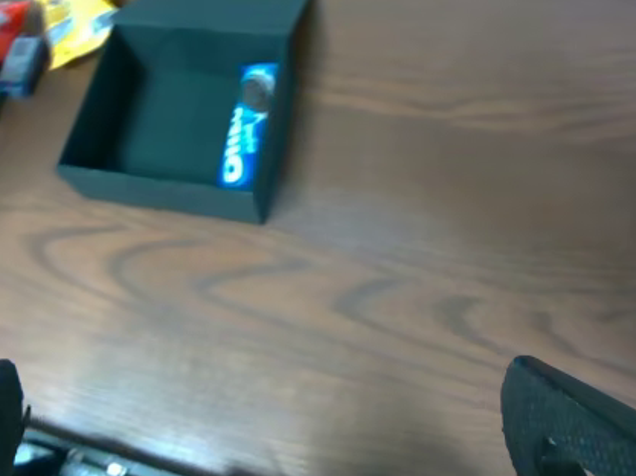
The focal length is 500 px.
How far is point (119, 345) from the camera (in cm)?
48.0
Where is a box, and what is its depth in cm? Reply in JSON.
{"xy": [153, 148], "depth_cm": 56.0}
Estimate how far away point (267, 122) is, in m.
0.489
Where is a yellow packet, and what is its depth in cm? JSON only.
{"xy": [73, 2], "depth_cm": 61.7}
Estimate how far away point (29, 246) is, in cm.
53.4
